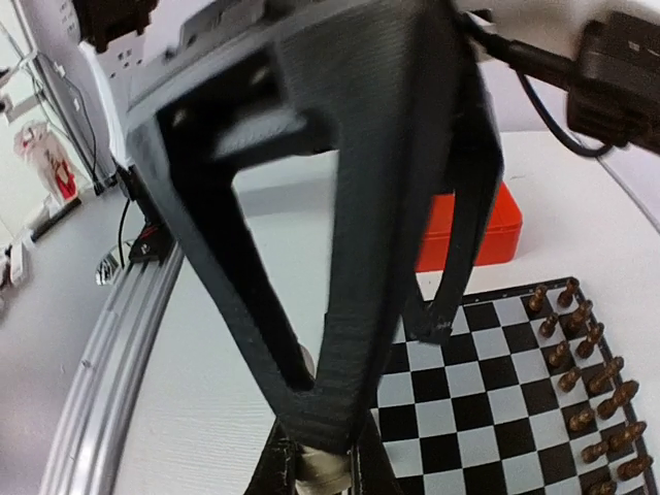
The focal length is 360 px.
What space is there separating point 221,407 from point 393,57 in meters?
0.352

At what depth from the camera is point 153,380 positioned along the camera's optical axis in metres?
0.353

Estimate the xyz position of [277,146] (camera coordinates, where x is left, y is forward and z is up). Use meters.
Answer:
(0.008, 0.062, 0.018)

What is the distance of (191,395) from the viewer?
1.094ft

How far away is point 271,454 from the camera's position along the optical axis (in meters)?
0.070

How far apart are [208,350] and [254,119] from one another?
360 millimetres

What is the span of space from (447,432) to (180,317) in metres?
0.330

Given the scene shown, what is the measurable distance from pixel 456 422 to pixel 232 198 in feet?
0.888

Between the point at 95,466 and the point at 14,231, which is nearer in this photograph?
the point at 95,466

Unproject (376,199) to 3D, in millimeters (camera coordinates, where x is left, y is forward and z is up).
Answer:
(-7, 48, 7)

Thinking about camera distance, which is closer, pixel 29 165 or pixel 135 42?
pixel 135 42

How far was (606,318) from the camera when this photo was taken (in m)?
0.297

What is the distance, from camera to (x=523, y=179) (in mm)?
487

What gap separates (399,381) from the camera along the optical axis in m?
0.295

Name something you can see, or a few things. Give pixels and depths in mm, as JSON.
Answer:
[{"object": "orange tray", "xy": [505, 232], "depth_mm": 352}, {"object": "board", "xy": [485, 413], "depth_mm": 255}]

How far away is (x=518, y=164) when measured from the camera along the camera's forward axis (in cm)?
51.9

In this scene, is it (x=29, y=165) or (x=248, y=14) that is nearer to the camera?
(x=248, y=14)

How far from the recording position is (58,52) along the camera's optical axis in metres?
0.510
